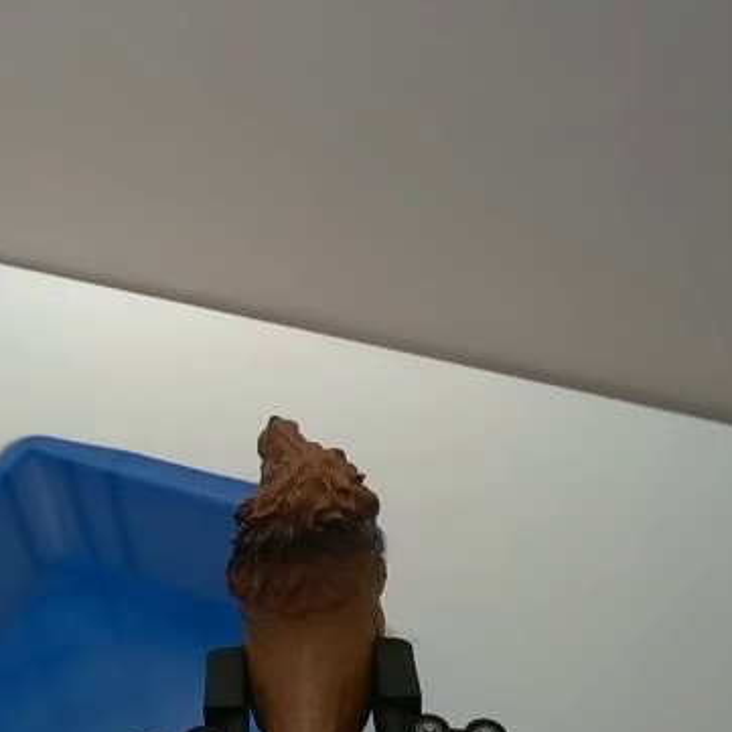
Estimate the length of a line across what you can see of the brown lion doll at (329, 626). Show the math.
Physical size ≈ 2.9 cm
Edges: (244, 626), (384, 626)
Size in the image = 384 − 244 = 140 px
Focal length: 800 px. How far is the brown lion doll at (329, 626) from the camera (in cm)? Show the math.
Depth = focal length × physical size / size in the image = 800 × 2.9 / 140 = 16.6 cm
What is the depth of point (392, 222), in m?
0.488
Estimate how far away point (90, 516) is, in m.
0.375
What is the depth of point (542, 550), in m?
0.400
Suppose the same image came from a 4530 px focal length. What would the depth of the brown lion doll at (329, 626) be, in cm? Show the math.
Depth = focal length × physical size / size in the image = 4530 × 2.9 / 140 = 93.8 cm
